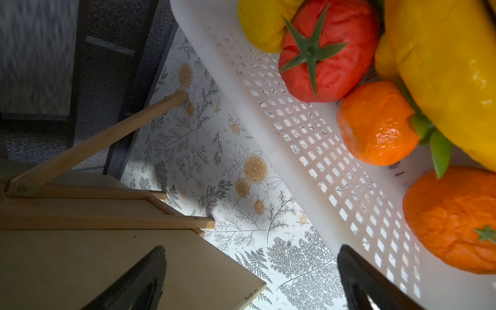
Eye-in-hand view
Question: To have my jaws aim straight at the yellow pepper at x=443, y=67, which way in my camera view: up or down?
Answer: Up

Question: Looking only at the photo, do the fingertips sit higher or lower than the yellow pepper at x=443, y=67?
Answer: Lower

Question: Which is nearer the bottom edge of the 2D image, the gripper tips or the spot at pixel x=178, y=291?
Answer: The spot at pixel x=178, y=291

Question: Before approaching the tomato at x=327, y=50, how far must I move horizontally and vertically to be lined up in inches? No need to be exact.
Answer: Right 2 inches and up 4 inches

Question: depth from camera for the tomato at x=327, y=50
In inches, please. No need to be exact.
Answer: ~5 inches

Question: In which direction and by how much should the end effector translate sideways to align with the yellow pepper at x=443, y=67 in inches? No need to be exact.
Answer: Right 4 inches

